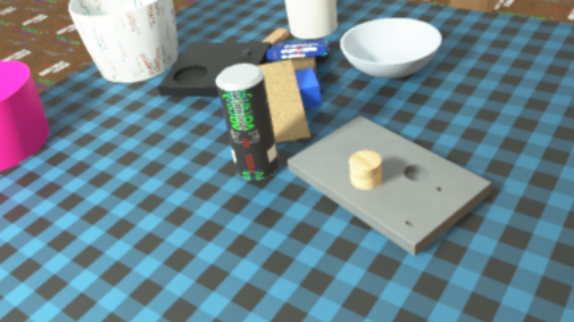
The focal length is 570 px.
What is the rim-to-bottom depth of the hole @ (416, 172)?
About 10 millimeters.
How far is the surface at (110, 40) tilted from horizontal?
About 84°.
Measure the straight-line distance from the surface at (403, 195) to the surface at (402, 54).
About 328 millimeters.
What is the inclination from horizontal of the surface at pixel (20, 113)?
About 87°.
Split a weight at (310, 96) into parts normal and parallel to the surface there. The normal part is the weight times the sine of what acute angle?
About 0°.
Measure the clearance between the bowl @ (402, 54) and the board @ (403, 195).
About 88 millimeters.
